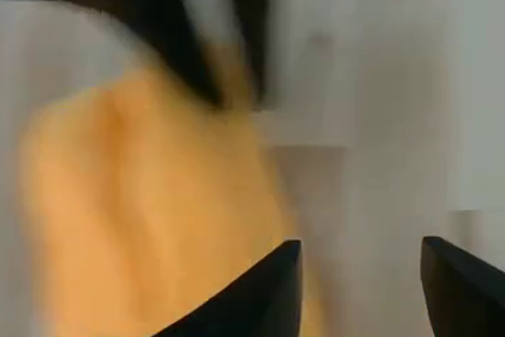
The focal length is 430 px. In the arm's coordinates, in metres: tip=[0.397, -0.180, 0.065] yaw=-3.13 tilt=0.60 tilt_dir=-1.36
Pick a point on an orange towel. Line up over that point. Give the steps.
Orange towel: pixel (108, 226)
Spot straight below the gripper: (368, 269)
Error right in the image: about -0.106 m
Error up in the image: about 0.017 m
Image right, in the arm's axes = (cos(yaw), sin(yaw)) = (cos(-3.13), sin(-3.13)) = (-1.000, -0.012)
Image up, in the arm's axes = (-sin(yaw), cos(yaw)) = (0.012, -1.000)
Move = error right * image right + error up * image up = -0.106 * (-1.000, -0.012) + 0.017 * (0.012, -1.000) = (0.106, -0.016) m
Goal = tip + move = (0.397, -0.180) + (0.106, -0.016) = (0.503, -0.196) m
Distance to move = sqrt(0.106^2 + (-0.016)^2) = 0.107 m
Already lined up (within 0.02 m)? 0.107 >= 0.02, so no
